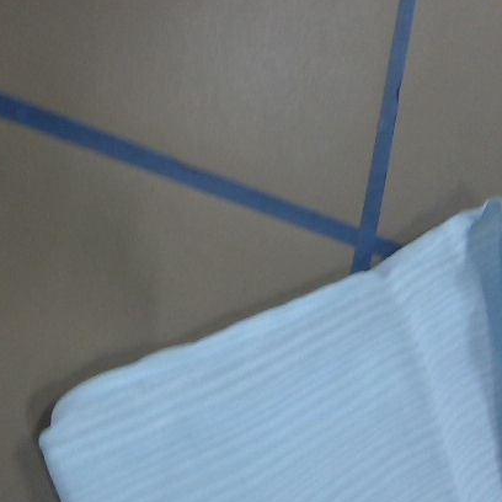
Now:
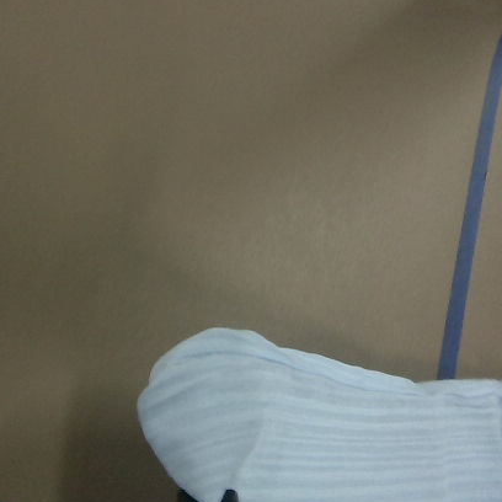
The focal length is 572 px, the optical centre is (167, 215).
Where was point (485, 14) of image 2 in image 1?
out of view
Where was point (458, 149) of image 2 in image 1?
out of view
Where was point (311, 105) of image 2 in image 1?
out of view
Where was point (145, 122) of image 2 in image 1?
out of view
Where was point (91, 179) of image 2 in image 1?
out of view
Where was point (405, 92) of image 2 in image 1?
out of view
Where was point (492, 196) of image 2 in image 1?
out of view
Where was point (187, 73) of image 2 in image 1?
out of view
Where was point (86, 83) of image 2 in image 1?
out of view
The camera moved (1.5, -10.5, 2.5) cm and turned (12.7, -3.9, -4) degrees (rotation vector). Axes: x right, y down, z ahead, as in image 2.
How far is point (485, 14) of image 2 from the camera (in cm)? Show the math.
Match in image 1: out of view, so can't triangulate
Depth by eye ≈ 36.2 cm
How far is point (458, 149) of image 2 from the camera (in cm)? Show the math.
Match in image 1: out of view, so can't triangulate
Depth by eye ≈ 32.1 cm
